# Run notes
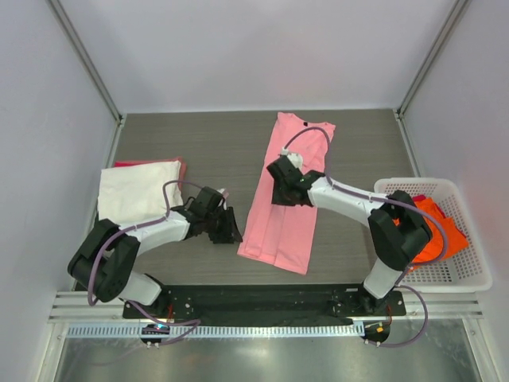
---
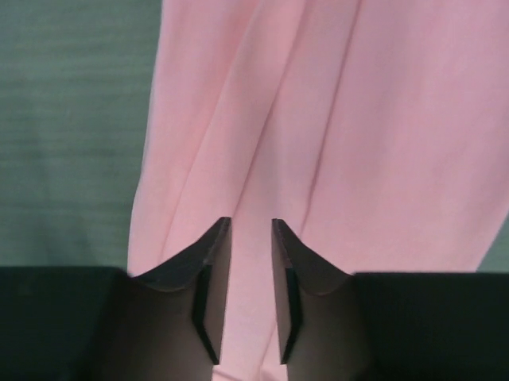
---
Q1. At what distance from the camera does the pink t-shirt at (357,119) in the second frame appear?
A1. 17.6 cm

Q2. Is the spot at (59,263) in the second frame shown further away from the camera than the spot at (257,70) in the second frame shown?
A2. yes

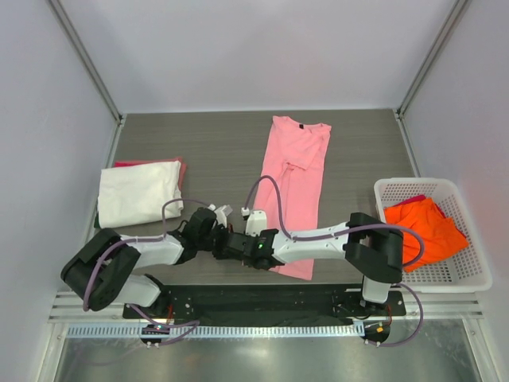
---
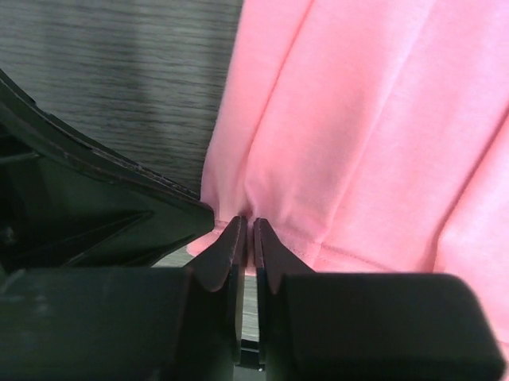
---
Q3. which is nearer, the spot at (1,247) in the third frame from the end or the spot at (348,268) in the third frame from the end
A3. the spot at (348,268) in the third frame from the end

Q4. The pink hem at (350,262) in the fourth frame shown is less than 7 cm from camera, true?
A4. no

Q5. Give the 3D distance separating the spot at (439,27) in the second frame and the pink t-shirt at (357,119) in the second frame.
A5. 5.8 cm

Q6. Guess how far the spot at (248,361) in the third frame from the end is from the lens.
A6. 24.5 cm

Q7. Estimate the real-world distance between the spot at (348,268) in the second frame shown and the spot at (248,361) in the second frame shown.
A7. 11.5 cm

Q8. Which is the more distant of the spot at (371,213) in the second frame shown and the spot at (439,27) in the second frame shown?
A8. the spot at (371,213) in the second frame shown

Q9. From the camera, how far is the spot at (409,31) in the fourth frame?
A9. 12.1 cm

